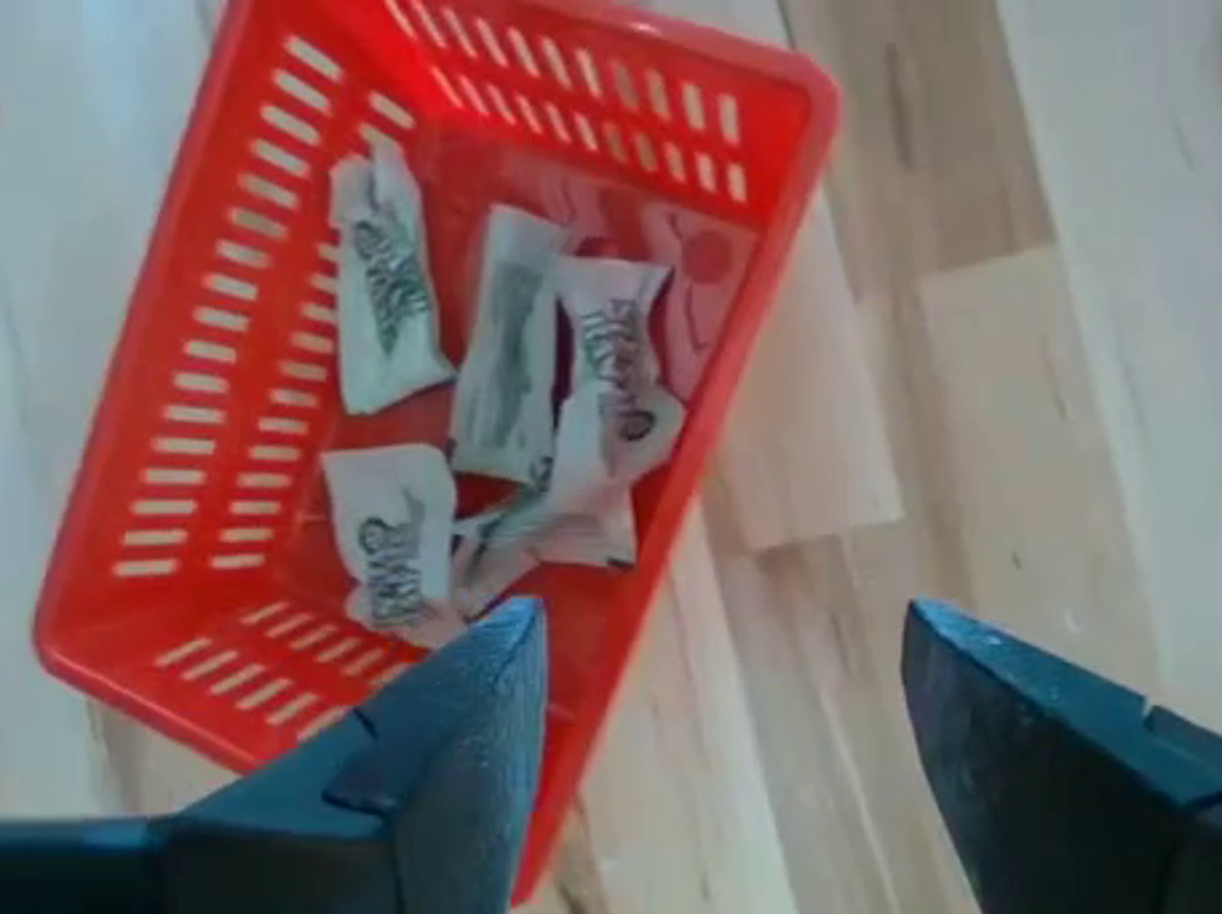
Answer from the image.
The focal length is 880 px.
from the camera's view, the stray sachet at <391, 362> is, relative to the basket at <589, 110>, on the left.
The way the stray sachet must go, vertically in the frame, to land at the basket at <589, 110> is up.
